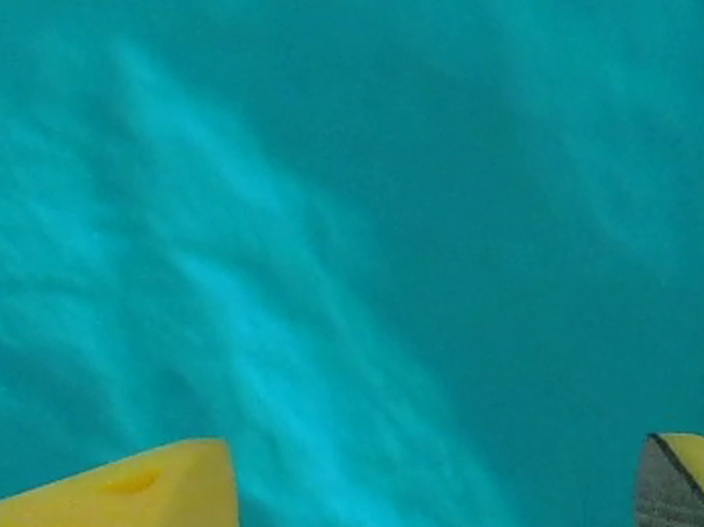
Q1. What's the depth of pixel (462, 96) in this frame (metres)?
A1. 0.192 m, roughly.

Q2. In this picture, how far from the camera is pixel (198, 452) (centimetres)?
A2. It's 8.9 cm away.

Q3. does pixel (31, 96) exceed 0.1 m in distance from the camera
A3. Yes

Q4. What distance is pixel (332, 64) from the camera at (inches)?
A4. Around 7.9 in.

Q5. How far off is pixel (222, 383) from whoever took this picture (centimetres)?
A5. It's roughly 21.1 cm from the lens.

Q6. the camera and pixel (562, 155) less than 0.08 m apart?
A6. No

